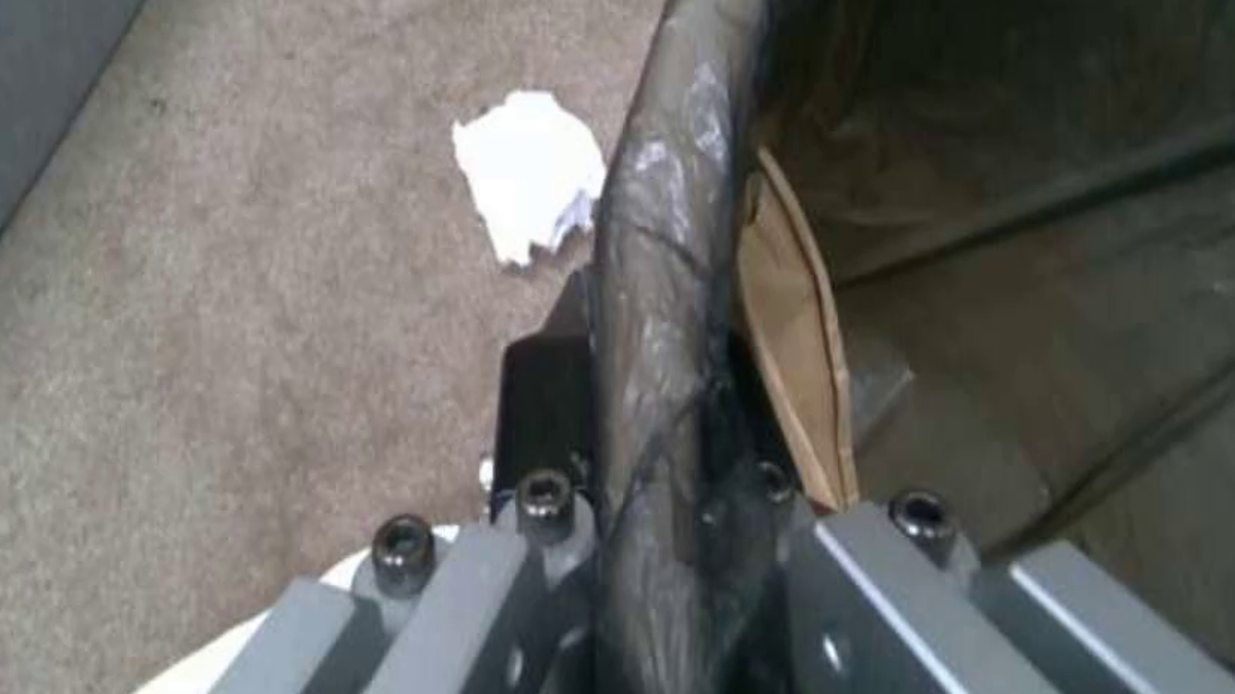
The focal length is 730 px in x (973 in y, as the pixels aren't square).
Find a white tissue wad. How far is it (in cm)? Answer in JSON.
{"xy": [529, 157], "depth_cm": 51.0}
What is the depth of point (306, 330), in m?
0.482
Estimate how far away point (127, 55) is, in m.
0.559
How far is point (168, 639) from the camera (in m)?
0.407
